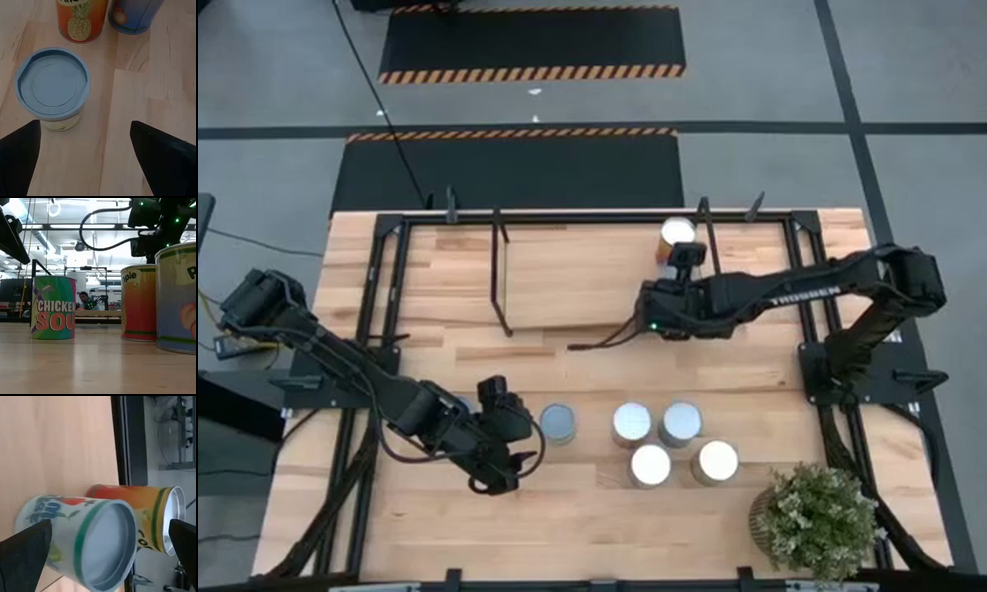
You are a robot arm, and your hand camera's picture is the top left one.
(1) how far up or down should you move the gripper, in its own frame, to line up on the blue-lidded can seen at 53,81? Tell me briefly.
Solution: You need 1.6 cm up.
(2) Which way, and how far, should the hand shift sideways to be centered on the blue-lidded can seen at 53,81? Tell me briefly.
Solution: Around 2.8 cm left.
